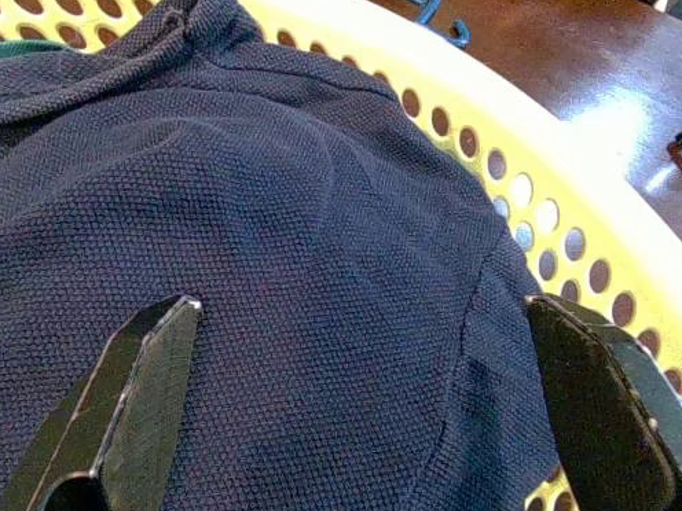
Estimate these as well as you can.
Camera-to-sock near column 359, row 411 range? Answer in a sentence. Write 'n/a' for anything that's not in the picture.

n/a

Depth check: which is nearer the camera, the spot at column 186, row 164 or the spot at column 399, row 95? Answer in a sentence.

The spot at column 186, row 164 is closest.

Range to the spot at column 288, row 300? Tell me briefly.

About 11.8 cm.

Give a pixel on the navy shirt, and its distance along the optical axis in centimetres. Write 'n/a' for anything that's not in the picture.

column 277, row 328, 11.4 cm

